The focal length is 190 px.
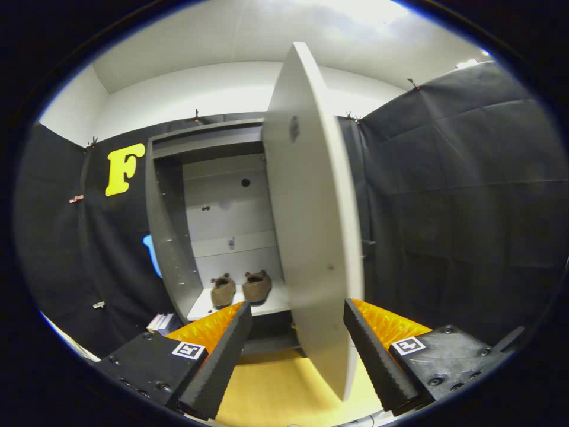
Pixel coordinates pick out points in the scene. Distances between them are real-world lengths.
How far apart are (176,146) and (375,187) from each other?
46.10 inches

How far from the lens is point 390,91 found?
1.37 metres

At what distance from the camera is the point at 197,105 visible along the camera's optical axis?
958 millimetres

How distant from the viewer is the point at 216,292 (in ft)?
1.67

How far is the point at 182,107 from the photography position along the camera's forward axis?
92.7cm

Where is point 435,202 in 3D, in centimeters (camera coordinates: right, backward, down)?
(75.0, -75.4, -7.3)

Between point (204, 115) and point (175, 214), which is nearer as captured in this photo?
point (175, 214)

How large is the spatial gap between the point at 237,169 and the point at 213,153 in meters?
0.17

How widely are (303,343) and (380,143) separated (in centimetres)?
129.2

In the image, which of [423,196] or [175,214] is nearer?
[175,214]

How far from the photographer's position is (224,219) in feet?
2.47

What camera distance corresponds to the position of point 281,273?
2.580ft

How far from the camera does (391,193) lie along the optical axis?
105.6 centimetres

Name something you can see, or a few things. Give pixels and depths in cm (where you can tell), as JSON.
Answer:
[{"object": "open door", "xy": [316, 237]}, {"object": "shoes", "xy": [257, 289], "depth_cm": 54.6}, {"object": "cabinet", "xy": [168, 237], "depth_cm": 51.6}]

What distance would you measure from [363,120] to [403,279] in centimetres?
129.2

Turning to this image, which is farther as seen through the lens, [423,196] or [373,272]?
[373,272]

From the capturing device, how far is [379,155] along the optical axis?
111.2 cm

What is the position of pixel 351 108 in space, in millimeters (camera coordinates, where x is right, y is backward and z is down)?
(510, -1260, -958)
